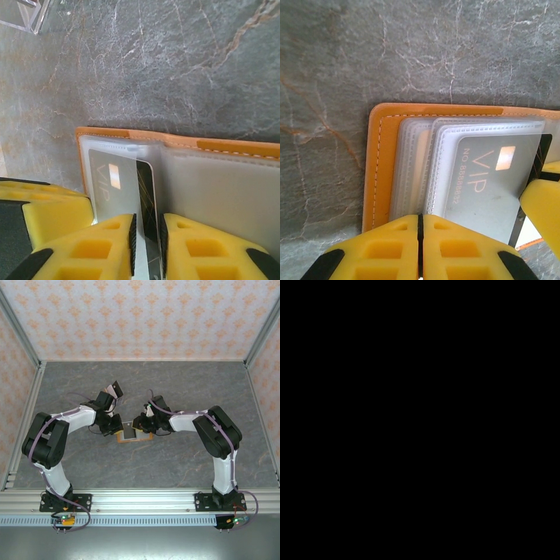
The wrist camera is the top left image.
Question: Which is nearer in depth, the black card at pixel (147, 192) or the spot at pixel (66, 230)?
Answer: the black card at pixel (147, 192)

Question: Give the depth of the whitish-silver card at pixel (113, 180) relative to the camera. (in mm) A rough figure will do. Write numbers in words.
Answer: one hundred nine millimetres

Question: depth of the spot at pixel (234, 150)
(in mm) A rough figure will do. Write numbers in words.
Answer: sixty-seven millimetres

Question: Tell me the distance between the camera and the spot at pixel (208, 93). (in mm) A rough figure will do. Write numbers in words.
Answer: seventy-three millimetres

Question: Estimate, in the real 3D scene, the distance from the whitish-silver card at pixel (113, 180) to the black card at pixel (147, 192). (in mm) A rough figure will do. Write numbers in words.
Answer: twenty-four millimetres

